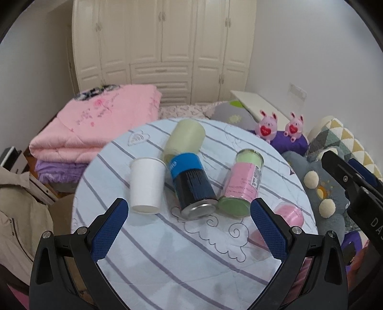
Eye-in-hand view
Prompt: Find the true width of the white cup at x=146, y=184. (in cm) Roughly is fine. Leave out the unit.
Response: 6

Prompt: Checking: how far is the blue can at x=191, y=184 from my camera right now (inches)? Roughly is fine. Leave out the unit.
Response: 9

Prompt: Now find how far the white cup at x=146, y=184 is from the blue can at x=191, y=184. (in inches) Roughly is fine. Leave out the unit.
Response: 3

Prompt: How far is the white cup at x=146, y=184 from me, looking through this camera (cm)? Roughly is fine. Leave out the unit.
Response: 23

